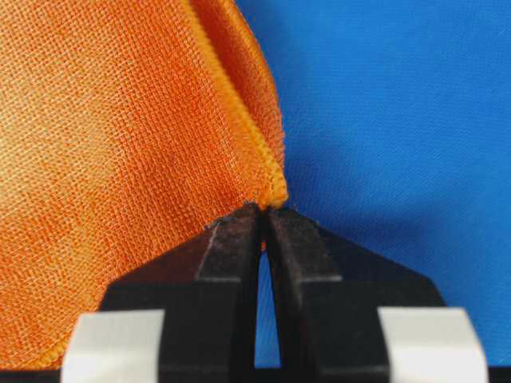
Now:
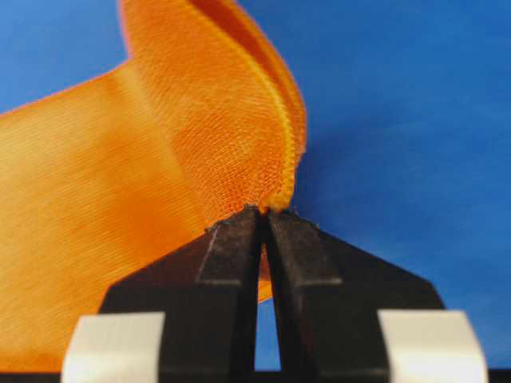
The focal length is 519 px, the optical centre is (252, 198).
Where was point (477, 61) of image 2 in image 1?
out of view
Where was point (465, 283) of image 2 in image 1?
hidden
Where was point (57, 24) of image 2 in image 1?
out of view
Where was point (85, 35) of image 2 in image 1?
out of view
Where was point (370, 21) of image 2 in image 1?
out of view
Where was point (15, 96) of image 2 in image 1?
out of view
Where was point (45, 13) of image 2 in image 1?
out of view
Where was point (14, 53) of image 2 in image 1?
out of view
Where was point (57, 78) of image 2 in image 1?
out of view
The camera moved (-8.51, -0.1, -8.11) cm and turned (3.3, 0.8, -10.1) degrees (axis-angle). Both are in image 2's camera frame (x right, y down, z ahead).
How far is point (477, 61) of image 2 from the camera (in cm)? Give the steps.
In image 1: out of view, so can't triangulate
Estimated depth ≈ 29.2 cm
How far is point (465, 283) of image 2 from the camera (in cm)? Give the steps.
In image 1: hidden, so can't triangulate
Estimated depth ≈ 25.7 cm
